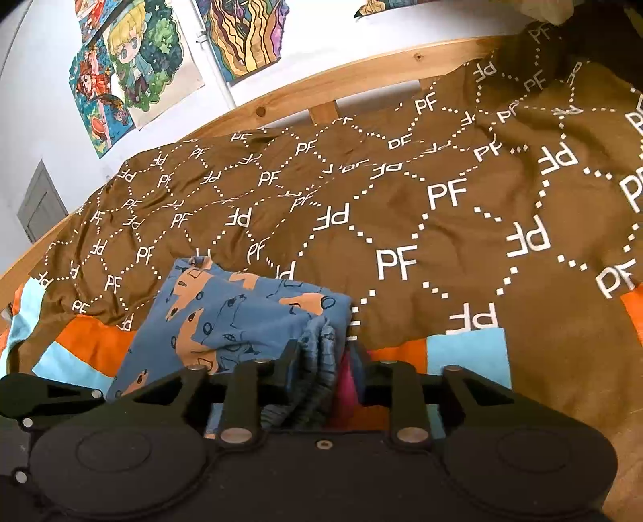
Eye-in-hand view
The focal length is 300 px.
From the lens, the surface at (370, 67) is about 0.38 m away.
The camera depth at the wooden bed rail @ (321, 88) is 0.42 m.
The distance between the lens and the surface at (106, 203) is 0.41 m.
